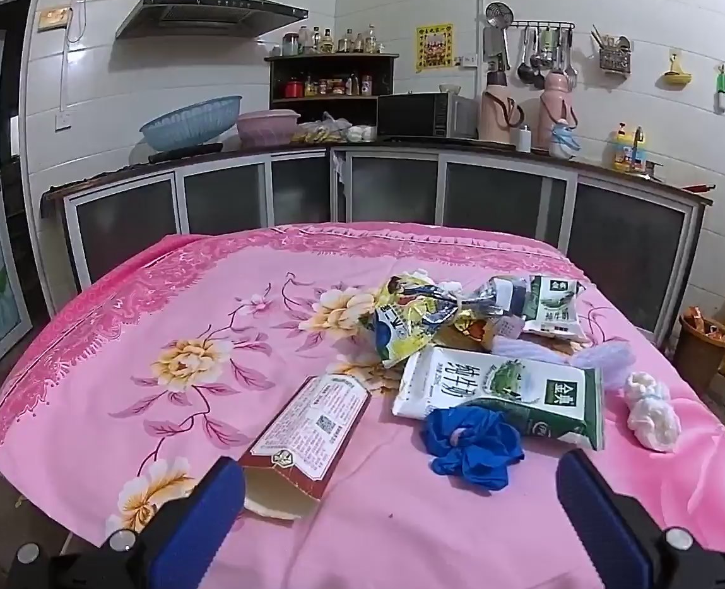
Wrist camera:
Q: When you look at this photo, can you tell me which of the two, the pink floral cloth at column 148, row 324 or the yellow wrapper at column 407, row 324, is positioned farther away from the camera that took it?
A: pink floral cloth
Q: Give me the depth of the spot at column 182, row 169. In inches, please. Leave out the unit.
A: 57.3
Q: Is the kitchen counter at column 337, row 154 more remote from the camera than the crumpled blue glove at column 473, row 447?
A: yes
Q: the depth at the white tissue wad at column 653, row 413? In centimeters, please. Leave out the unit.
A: 24.5
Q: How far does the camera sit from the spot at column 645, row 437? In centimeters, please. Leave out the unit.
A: 24.1
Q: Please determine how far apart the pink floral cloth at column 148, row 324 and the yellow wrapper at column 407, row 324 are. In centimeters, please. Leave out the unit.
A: 33.7
